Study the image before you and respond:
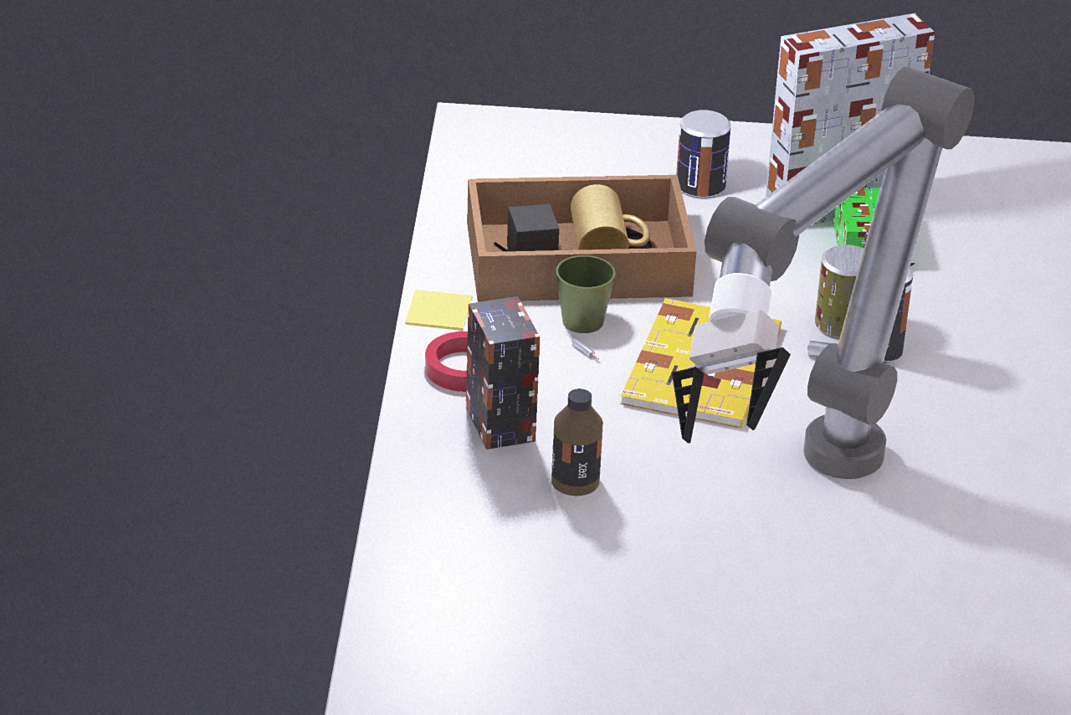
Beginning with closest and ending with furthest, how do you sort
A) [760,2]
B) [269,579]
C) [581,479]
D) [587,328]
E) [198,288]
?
[581,479]
[587,328]
[269,579]
[198,288]
[760,2]

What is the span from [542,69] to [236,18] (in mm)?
688

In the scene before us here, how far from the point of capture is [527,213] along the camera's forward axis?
396.7cm

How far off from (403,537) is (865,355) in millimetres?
619

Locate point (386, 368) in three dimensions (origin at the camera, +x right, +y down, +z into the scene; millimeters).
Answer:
(-269, 20, 5120)

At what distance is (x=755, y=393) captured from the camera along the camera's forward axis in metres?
3.281

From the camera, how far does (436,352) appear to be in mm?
3777

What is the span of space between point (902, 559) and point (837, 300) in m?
0.476

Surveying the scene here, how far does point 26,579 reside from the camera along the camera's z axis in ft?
15.120

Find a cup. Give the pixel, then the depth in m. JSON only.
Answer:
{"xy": [584, 291], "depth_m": 3.810}

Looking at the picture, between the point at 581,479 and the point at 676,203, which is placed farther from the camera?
the point at 676,203

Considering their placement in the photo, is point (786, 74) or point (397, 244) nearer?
point (786, 74)

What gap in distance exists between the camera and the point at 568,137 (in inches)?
168.54

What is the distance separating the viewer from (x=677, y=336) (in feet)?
12.601

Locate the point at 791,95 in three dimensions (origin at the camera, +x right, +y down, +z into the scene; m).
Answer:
(0.358, -0.367, 3.973)

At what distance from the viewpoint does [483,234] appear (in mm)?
3917

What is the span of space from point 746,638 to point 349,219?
2.320 metres

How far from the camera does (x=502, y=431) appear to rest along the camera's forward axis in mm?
3634
